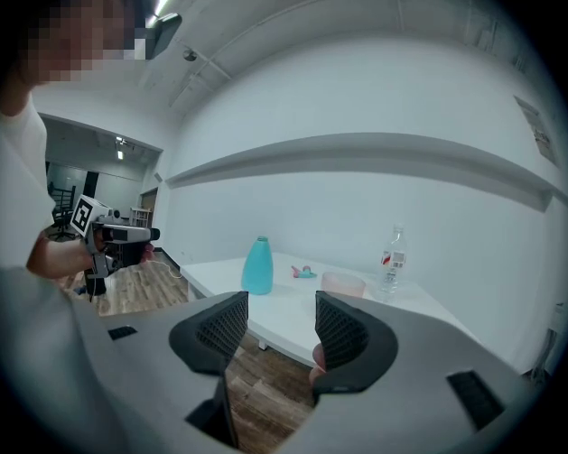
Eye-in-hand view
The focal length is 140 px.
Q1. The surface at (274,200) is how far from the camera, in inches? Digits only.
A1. 38.1

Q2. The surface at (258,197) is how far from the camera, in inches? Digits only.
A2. 41.3

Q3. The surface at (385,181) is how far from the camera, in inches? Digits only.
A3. 24.6

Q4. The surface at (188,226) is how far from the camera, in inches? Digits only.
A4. 65.9

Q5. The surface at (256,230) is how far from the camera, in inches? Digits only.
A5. 40.8

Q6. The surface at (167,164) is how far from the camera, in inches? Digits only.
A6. 90.3

